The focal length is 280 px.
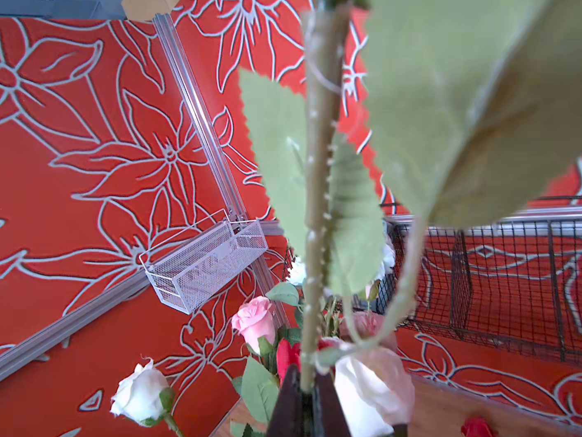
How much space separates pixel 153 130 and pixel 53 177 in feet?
0.738

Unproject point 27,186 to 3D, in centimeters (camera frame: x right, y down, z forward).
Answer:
(-48.9, -5.6, 54.7)

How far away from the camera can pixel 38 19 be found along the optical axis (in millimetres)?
566

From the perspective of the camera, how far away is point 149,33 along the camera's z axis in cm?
71.0

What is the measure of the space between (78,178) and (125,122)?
6.17 inches

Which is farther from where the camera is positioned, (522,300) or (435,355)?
(435,355)

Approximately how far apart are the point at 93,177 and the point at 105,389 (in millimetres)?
426

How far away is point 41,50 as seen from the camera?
1.862ft

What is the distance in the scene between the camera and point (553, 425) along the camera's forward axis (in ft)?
1.572

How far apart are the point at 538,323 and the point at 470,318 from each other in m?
0.104

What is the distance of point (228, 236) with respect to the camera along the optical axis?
0.819m

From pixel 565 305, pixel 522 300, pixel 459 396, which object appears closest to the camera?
pixel 565 305

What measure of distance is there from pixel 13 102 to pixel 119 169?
191mm

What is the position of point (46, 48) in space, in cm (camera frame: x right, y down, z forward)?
(-47.7, -31.2, 57.2)

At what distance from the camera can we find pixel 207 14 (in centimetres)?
62.7

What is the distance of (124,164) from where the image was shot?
663mm

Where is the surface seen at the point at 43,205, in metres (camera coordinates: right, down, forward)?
(-0.474, -0.022, 0.562)

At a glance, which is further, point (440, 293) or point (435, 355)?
point (435, 355)

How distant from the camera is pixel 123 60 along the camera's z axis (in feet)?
2.190

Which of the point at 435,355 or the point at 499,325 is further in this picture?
the point at 435,355

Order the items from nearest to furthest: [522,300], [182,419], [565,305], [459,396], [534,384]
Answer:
1. [565,305]
2. [522,300]
3. [534,384]
4. [459,396]
5. [182,419]

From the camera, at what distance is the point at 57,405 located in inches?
22.18

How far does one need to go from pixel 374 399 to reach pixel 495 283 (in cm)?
44.1
